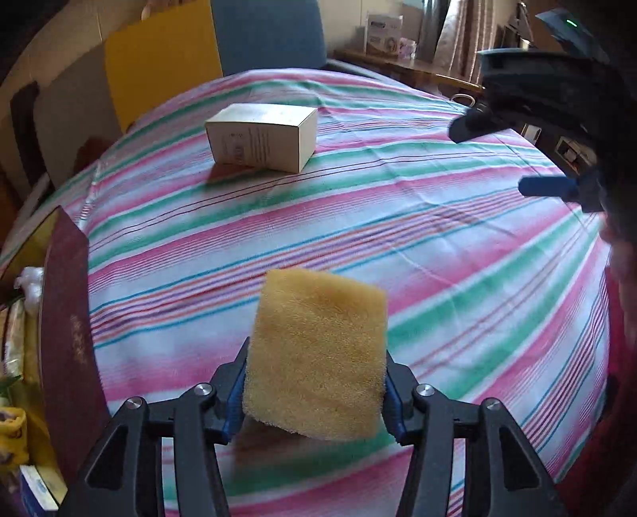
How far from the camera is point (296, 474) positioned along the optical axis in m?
0.089

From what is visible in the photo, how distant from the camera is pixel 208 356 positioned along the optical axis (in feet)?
0.400

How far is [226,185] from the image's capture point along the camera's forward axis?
20.3 centimetres

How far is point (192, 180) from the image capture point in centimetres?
20.8

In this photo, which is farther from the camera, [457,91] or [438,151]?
[457,91]

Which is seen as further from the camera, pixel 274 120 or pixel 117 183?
pixel 117 183

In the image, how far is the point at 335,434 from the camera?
0.250 feet

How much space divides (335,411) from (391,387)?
0.86 inches

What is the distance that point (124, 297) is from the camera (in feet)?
0.450

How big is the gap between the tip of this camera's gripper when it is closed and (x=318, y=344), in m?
0.044

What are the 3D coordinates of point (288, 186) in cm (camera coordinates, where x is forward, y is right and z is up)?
(20.1, -2.2, 7.9)

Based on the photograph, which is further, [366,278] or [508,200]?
[508,200]

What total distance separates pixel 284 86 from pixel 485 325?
0.374 m

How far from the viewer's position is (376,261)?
15.9cm

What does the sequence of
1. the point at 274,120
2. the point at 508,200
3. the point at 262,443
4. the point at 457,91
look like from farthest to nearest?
the point at 457,91 → the point at 508,200 → the point at 274,120 → the point at 262,443

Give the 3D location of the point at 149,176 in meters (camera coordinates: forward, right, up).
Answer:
(0.218, -0.188, 0.117)

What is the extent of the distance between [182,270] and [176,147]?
0.659 ft

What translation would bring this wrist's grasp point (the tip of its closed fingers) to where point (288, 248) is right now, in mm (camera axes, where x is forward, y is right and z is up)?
(33, -16, 54)

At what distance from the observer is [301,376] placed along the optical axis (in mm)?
84

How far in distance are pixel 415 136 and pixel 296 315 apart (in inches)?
11.93

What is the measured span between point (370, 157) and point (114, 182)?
0.314 metres

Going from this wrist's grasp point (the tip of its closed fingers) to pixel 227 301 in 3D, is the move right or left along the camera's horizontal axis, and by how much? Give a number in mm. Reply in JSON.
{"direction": "left", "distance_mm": 52}

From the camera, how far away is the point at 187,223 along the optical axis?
0.177 meters

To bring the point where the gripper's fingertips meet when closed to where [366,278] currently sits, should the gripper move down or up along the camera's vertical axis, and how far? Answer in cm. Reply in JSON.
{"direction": "up", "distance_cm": 3.4}

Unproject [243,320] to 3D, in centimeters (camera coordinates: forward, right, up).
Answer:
(13.5, -4.0, -2.5)

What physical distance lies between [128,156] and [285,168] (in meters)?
0.245

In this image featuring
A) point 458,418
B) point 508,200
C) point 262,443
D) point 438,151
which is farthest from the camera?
point 438,151
